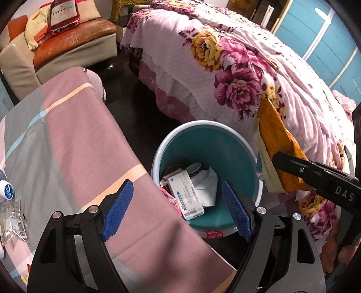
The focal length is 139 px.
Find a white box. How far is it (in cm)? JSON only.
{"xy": [186, 194], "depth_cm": 35.9}
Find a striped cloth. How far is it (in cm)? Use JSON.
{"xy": [68, 146], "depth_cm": 15.7}
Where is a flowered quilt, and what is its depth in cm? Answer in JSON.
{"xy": [237, 79], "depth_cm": 26.6}
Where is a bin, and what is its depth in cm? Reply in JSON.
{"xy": [158, 158], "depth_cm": 22.9}
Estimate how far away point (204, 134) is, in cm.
31.4
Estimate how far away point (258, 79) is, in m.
0.24
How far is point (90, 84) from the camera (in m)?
0.22
